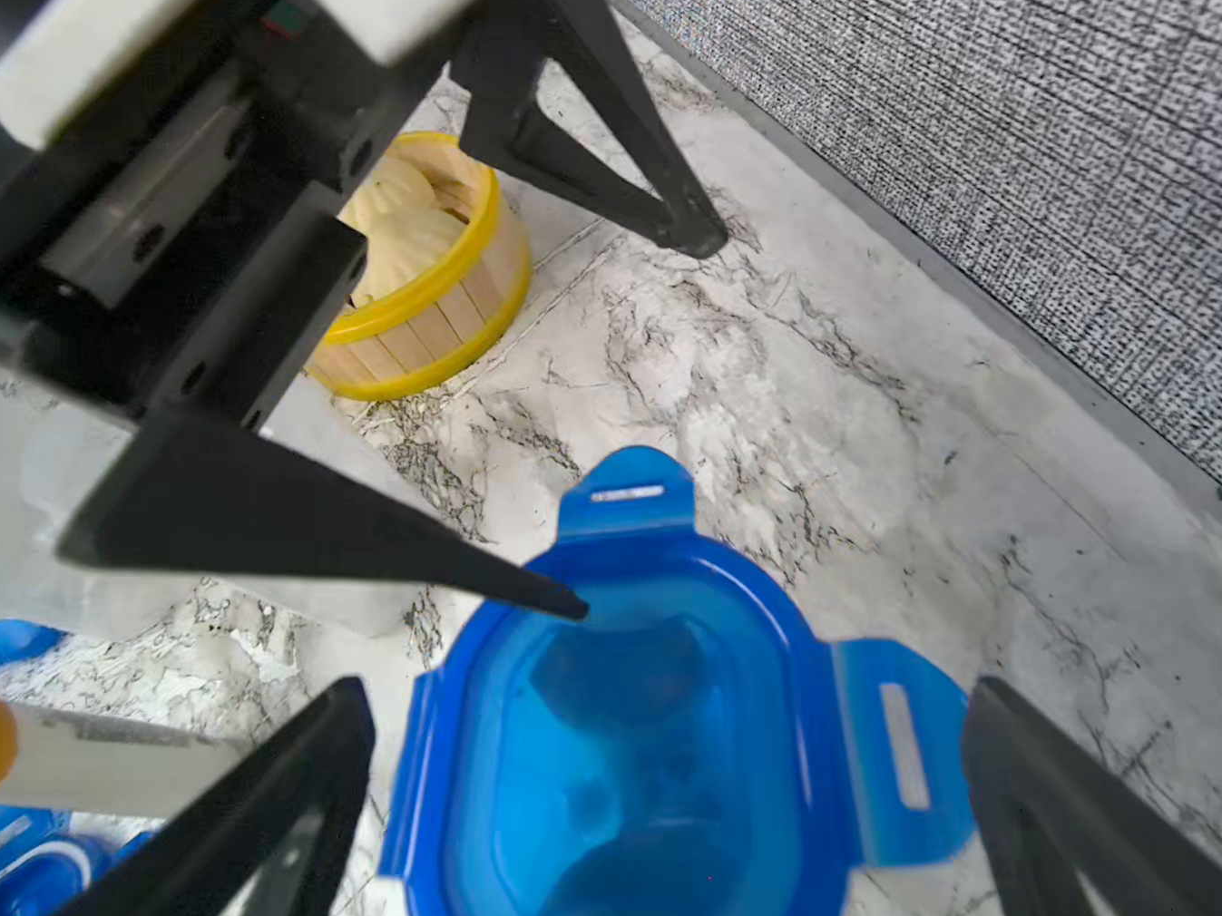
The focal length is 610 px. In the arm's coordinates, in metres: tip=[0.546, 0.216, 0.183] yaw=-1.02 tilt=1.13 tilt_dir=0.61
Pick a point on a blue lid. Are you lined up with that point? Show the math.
Blue lid: at (647, 775)
Going straight down, the gripper lands at: (732, 813)
Gap right in the image ≈ -0.008 m
Gap up in the image ≈ -0.004 m
Image right, in the arm's axes = (cos(yaw), sin(yaw)) = (cos(-1.02), sin(-1.02)) = (0.523, -0.852)
Image up, in the arm's axes = (-sin(yaw), cos(yaw)) = (0.852, 0.523)
Move = gap right * image right + gap up * image up = -0.008 * (0.523, -0.852) + (-0.004) * (0.852, 0.523) = (-0.008, 0.005) m
New position = tip + move = (0.546, 0.216) + (-0.008, 0.005) = (0.538, 0.221) m
Length of the move = sqrt((-0.008)^2 + 0.005^2) = 0.009 m
Lined up (within 0.02 m)? 0.009 < 0.02, so yes
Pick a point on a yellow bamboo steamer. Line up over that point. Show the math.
Yellow bamboo steamer: at (393, 348)
Going straight down, the gripper lands at: (732, 813)
Gap right in the image ≈ -0.176 m
Gap up in the image ≈ 0.199 m
Image right, in the arm's axes = (cos(yaw), sin(yaw)) = (cos(-1.02), sin(-1.02)) = (0.523, -0.852)
Image up, in the arm's axes = (-sin(yaw), cos(yaw)) = (0.852, 0.523)
Move = gap right * image right + gap up * image up = -0.176 * (0.523, -0.852) + 0.199 * (0.852, 0.523) = (0.077, 0.254) m
New position = tip + move = (0.546, 0.216) + (0.077, 0.254) = (0.623, 0.470) m
Length of the move = sqrt(0.077^2 + 0.254^2) = 0.265 m
Already lined up (within 0.02 m)? 0.265 >= 0.02, so no
